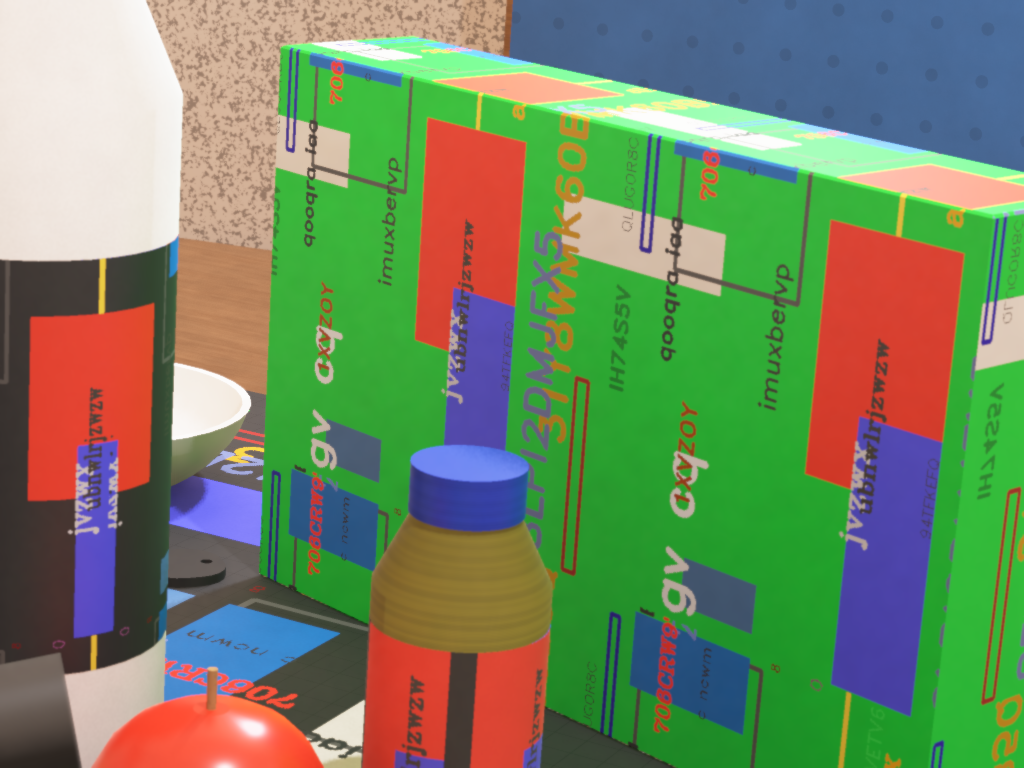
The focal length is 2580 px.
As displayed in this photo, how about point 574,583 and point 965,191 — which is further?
point 574,583

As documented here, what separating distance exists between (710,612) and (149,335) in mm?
174

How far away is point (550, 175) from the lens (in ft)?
2.407

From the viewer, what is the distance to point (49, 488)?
2.135 ft

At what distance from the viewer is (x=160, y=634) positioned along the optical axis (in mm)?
693

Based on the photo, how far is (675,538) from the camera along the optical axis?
719mm

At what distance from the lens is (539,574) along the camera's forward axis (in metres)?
0.653

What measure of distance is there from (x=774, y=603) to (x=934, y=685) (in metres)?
0.055

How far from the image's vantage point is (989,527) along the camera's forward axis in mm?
658

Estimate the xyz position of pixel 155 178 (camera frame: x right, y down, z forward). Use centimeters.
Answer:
(-9.0, -5.2, 64.9)

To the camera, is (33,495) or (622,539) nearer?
(33,495)

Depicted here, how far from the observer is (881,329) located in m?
0.655

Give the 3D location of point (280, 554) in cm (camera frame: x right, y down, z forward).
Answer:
(-7.6, 5.6, 85.1)

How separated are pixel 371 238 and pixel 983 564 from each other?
0.756ft

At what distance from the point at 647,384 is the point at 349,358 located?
5.05 inches

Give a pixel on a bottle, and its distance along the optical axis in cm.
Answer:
(459,621), 63.9 cm

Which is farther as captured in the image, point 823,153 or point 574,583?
point 574,583

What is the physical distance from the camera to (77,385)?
0.646m
